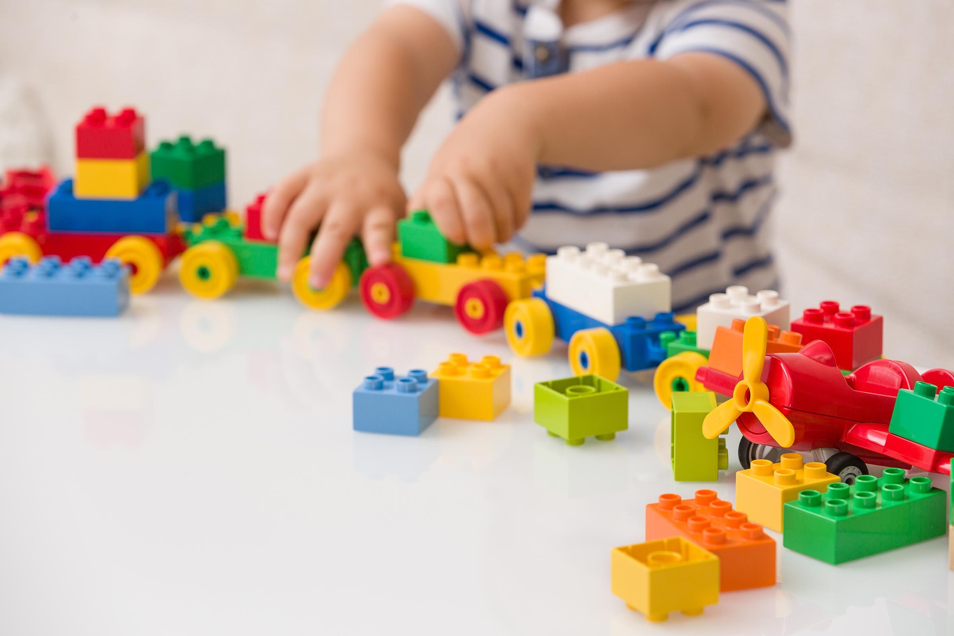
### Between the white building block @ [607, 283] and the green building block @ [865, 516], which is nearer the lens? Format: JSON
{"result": "green building block"}

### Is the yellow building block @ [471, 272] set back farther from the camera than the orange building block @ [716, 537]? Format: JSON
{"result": true}

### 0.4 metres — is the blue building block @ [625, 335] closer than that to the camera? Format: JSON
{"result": false}

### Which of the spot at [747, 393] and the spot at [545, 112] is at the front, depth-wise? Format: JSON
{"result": "spot at [747, 393]"}

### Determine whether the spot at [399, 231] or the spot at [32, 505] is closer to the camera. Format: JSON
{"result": "spot at [32, 505]"}

